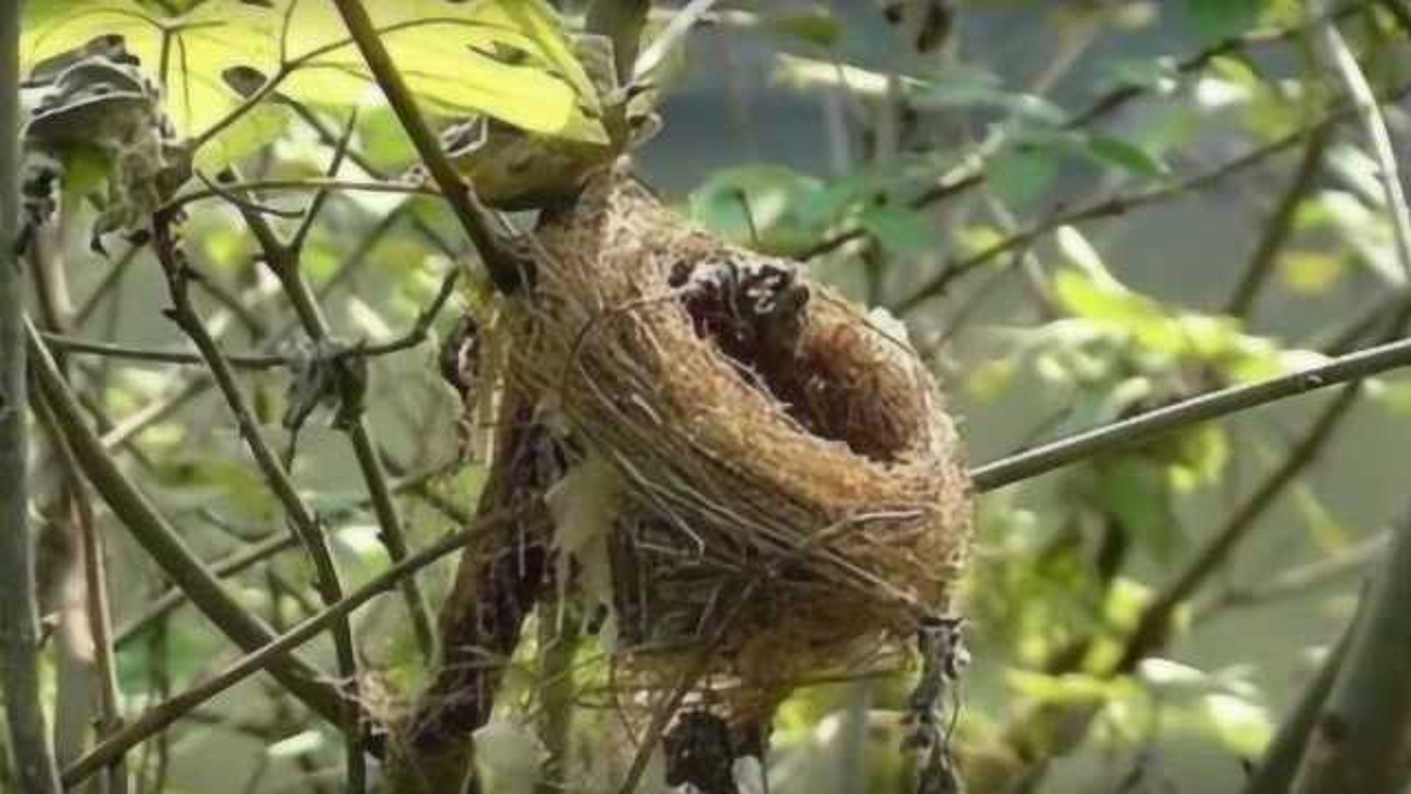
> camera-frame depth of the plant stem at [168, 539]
roughly 756 mm
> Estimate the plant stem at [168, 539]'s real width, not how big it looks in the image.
roughly 6 mm
